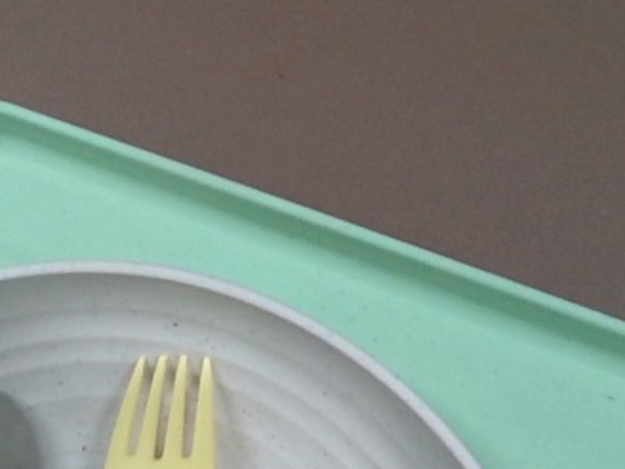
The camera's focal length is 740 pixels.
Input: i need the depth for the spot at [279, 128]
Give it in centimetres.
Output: 19.8 centimetres
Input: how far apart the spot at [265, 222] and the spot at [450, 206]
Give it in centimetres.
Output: 4.7 centimetres
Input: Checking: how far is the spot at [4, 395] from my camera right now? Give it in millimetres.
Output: 159 millimetres
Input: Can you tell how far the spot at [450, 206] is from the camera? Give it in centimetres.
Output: 19.3 centimetres
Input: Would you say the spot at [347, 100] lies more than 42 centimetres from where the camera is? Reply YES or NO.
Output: NO
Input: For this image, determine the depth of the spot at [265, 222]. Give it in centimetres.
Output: 18.3 centimetres
